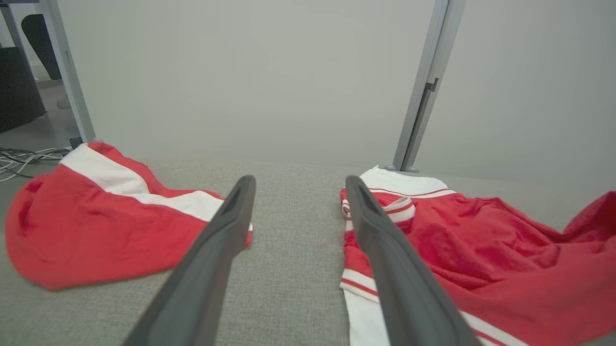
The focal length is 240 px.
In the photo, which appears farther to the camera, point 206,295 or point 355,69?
point 355,69

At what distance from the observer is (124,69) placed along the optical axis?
64.2cm

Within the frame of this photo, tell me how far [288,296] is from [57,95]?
8.537 ft

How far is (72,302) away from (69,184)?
120mm

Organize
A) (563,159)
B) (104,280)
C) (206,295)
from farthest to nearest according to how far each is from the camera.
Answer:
(563,159) > (104,280) > (206,295)

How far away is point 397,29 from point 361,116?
0.735 ft

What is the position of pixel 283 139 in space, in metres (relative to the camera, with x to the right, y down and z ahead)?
(-0.073, -0.083, 0.709)

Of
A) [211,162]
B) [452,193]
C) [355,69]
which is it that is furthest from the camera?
[355,69]

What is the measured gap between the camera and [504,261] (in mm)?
216

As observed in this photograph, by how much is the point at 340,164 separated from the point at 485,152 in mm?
428

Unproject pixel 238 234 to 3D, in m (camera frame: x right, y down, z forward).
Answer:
(-0.024, 0.023, 0.081)

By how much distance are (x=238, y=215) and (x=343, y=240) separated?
196 mm

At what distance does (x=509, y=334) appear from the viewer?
167 millimetres

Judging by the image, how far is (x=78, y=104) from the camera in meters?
0.710

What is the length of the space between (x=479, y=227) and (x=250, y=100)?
59.4cm

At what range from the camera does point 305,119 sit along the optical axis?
674 millimetres

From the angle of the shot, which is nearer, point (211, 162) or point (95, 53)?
point (211, 162)

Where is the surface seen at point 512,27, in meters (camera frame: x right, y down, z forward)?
(0.486, -0.334, 0.529)

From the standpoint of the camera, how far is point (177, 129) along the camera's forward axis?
0.719 m

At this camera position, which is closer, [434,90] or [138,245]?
[138,245]

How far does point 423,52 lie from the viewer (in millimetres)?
573

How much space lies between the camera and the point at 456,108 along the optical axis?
2.070 feet

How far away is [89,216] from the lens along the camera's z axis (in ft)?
0.722
